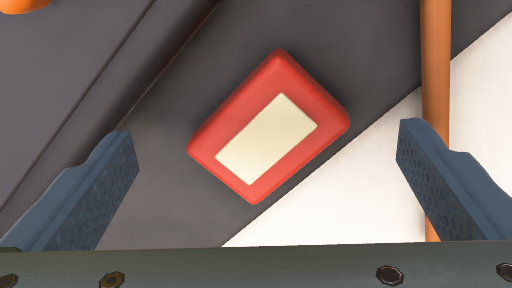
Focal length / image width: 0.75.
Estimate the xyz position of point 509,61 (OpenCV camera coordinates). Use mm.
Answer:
(112, -37, 171)

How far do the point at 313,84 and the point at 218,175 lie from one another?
0.201ft

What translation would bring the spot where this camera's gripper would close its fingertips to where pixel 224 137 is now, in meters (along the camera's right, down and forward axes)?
(-0.017, -0.004, 0.008)

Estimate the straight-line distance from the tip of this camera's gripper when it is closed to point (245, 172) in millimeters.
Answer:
20

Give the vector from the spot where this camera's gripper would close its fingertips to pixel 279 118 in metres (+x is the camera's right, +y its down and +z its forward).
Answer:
(0.007, -0.011, -0.001)

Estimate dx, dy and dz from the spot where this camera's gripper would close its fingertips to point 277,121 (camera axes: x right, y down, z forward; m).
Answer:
(0.006, -0.010, 0.000)

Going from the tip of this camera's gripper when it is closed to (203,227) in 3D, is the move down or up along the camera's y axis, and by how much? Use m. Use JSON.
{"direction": "down", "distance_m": 0.047}

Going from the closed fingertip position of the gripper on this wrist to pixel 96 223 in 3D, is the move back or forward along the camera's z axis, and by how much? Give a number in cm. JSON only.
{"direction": "back", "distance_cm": 3.5}

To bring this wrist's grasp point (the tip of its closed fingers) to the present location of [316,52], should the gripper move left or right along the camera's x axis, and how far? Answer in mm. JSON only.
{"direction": "right", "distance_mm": 23}

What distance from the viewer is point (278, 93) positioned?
16.0 cm

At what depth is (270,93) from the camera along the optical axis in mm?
160

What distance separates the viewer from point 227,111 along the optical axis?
0.544 feet

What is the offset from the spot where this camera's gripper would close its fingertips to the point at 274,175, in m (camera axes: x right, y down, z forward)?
(0.005, 0.014, 0.015)

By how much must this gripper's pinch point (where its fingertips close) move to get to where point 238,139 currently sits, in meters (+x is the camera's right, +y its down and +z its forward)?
(-0.011, -0.003, 0.005)

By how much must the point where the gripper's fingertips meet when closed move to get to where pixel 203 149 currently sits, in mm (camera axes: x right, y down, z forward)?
(-27, 2, 12)

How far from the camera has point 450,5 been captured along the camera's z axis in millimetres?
143

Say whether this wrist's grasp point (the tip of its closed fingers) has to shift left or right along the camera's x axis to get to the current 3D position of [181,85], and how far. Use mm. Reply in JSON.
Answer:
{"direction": "left", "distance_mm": 38}

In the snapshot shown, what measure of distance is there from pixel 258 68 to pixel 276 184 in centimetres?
5.5

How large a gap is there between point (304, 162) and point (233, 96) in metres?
0.044

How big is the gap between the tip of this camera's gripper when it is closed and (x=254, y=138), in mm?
7
